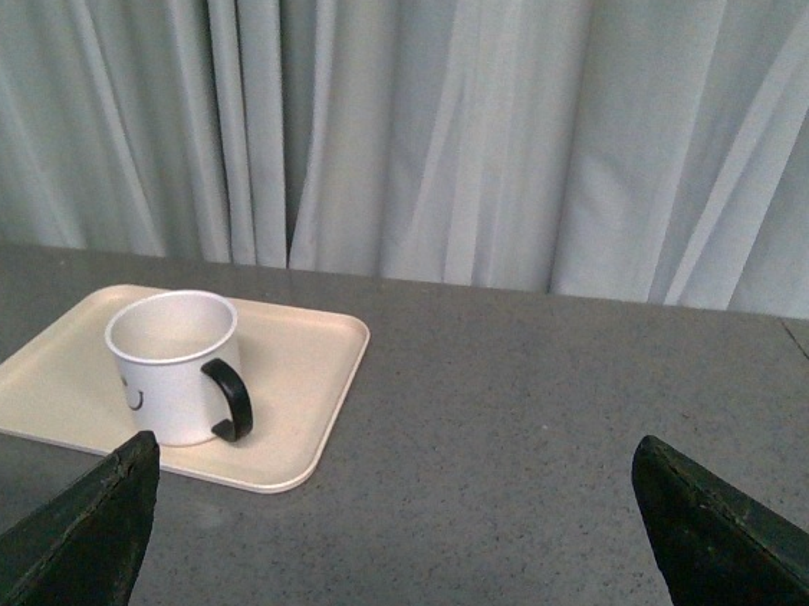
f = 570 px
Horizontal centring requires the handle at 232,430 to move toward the right.
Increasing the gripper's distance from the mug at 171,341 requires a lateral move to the right.
